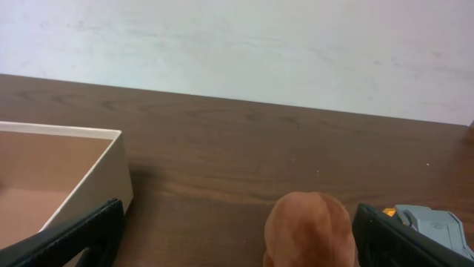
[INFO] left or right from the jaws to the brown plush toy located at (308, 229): right
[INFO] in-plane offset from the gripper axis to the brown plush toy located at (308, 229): right: 6 cm / down: 8 cm
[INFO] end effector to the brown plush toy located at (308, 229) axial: 8 cm
